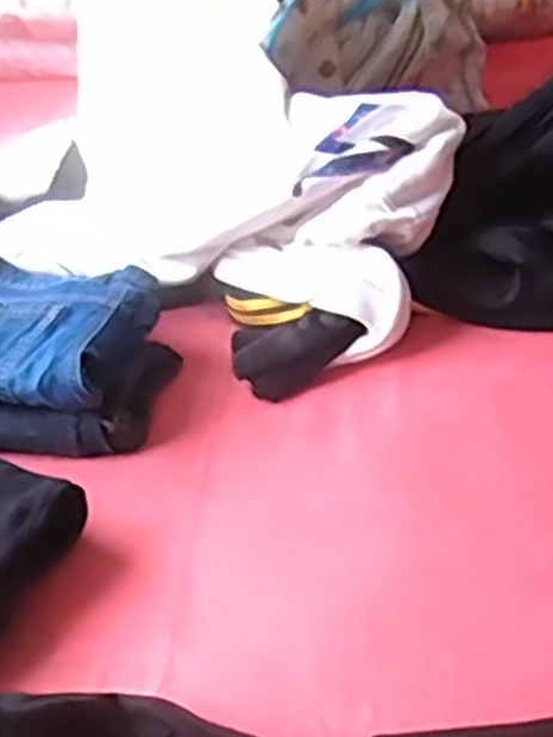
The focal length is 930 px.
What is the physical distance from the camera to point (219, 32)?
1134 millimetres

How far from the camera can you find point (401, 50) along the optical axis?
1.244 meters

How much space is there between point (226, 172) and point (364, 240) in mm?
215

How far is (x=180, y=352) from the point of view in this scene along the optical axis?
964 millimetres

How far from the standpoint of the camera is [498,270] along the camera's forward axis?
3.132 ft

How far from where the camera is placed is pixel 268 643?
2.153ft

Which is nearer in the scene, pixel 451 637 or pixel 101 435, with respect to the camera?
pixel 451 637

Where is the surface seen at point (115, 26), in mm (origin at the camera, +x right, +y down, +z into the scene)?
(-213, -445, 1287)

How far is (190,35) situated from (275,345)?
0.463 meters

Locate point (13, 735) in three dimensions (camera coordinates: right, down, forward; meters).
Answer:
(-0.159, 0.221, 0.534)

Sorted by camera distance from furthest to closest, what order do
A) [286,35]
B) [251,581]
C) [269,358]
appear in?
[286,35], [269,358], [251,581]

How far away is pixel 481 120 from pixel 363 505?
558 mm

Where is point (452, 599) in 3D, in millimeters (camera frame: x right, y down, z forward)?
(128, 170, 668)

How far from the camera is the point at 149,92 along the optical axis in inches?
45.74

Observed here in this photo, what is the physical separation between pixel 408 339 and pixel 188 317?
0.240 metres

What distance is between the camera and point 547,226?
0.967 m

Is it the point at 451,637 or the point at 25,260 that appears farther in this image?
the point at 25,260

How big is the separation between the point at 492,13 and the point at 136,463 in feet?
3.884

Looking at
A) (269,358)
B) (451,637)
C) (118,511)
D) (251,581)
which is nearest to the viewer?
(451,637)

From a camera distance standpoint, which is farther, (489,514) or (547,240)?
(547,240)

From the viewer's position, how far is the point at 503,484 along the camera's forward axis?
2.521 ft

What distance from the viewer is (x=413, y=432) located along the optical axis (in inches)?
32.83

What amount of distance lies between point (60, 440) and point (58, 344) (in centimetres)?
9.9
